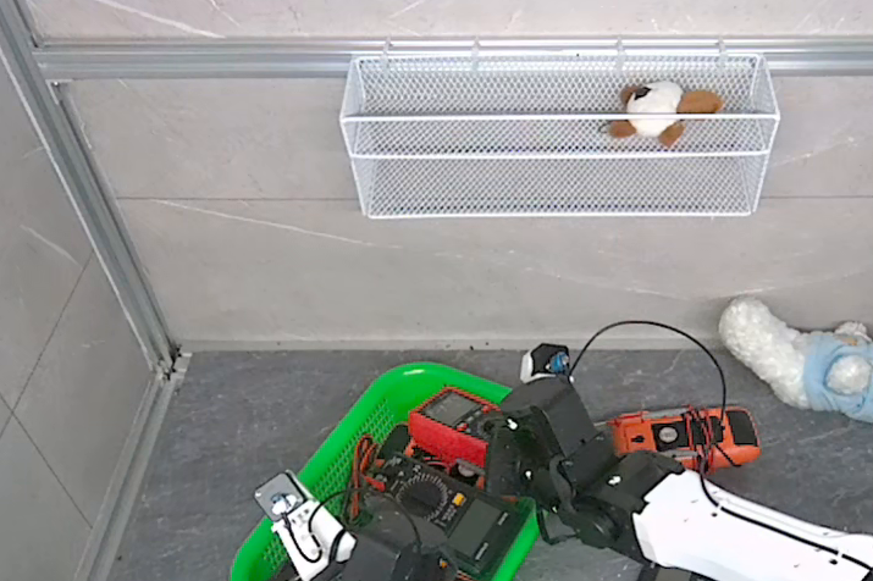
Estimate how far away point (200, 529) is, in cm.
105.0
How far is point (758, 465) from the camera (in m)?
1.102
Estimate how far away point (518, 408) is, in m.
0.726
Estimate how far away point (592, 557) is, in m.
1.020
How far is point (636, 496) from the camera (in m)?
0.673
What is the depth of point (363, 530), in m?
0.622
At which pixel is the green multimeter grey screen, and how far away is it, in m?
(454, 516), 0.957 m
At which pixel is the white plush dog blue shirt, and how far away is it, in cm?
(808, 369), 109.7 cm
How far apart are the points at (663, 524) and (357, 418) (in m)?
0.500
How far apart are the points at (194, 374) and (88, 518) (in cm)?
23.0
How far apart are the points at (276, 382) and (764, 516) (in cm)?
77.4
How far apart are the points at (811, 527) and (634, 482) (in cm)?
14.5
